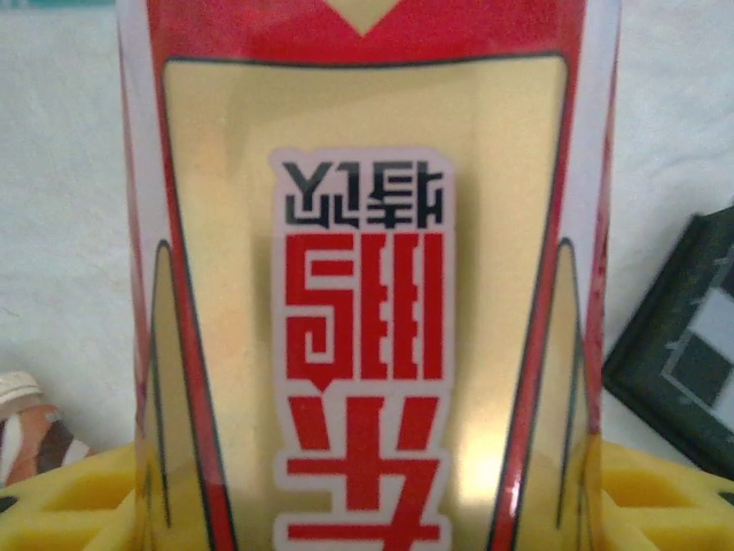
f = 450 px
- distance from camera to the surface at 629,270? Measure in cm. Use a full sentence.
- The distance between the camera and the surface at 629,270 comes out to 35.7 centimeters.
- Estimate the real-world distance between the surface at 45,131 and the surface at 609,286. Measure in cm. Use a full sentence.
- The distance from the surface at 45,131 to the surface at 609,286 is 43.7 centimeters.
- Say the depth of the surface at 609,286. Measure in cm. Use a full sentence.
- Along the camera's viewing axis, the surface at 609,286 is 35.2 centimeters out.
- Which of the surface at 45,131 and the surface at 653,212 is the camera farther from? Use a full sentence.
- Between the surface at 45,131 and the surface at 653,212, the one lying at greater depth is the surface at 653,212.
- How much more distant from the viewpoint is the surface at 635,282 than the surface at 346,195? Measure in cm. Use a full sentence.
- The depth offset of the surface at 635,282 relative to the surface at 346,195 is 30.1 centimeters.
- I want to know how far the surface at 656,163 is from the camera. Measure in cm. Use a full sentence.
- Along the camera's viewing axis, the surface at 656,163 is 38.6 centimeters out.
